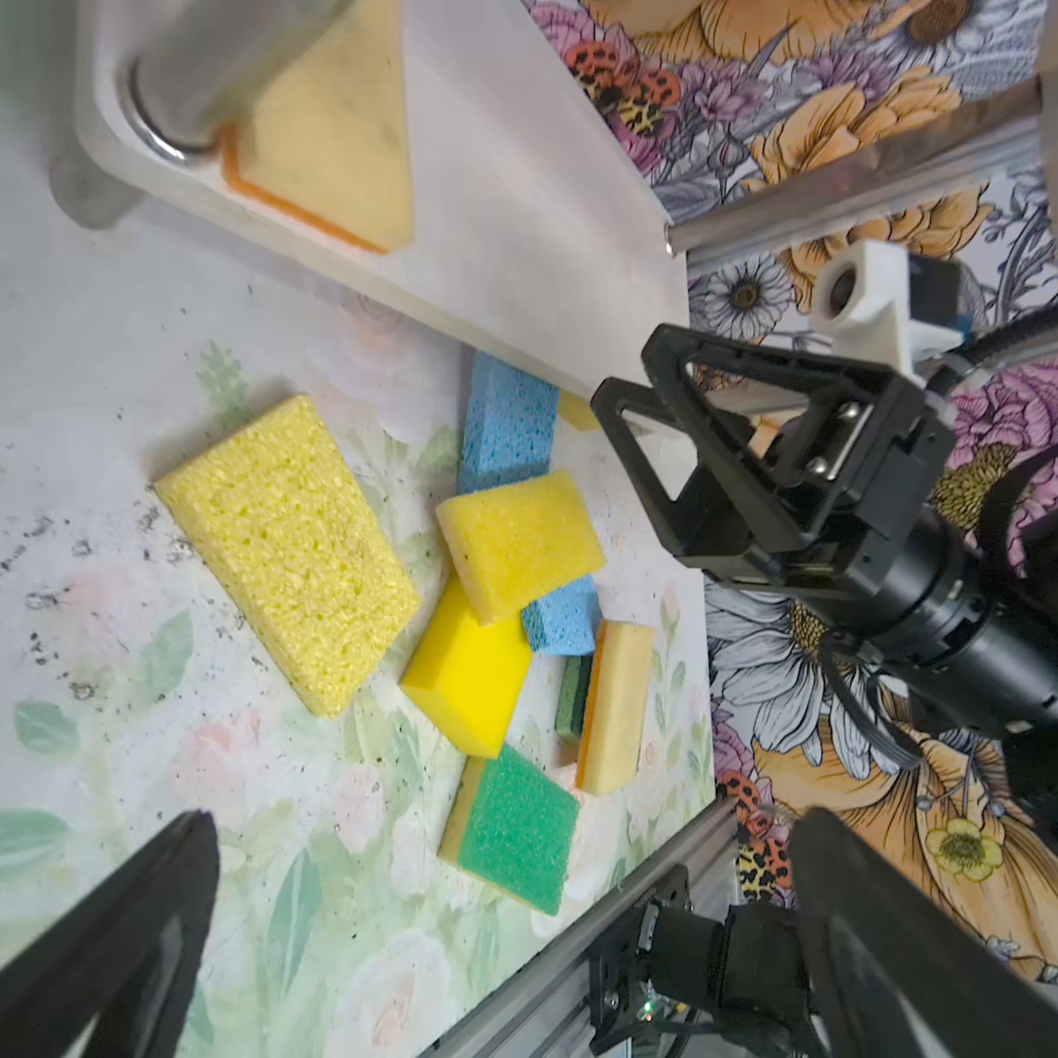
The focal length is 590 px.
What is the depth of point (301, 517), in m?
0.265
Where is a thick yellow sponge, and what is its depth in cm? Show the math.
Location: (266, 504)
Opposite edges: (229, 438), (373, 669)
Span in the image = √((373 − 229)² + (669 − 438)²) = 272 px
Physical span ≈ 11.9 cm
Distance from the camera = focal length × physical span / span in the image = 590 × 11.9 / 272 = 25.8 cm
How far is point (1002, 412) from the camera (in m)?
0.683
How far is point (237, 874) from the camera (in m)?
0.243
